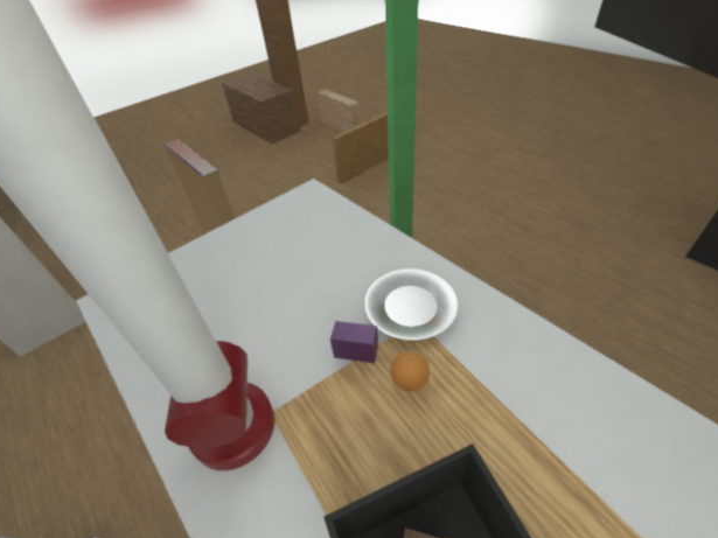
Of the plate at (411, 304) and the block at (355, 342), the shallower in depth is the block.
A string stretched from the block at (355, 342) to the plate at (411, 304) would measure 18 cm.
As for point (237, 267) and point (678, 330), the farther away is point (678, 330).
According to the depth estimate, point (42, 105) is 26 cm from the camera.
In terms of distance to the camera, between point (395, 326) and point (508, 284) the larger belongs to point (508, 284).
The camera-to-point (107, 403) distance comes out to 162 cm.
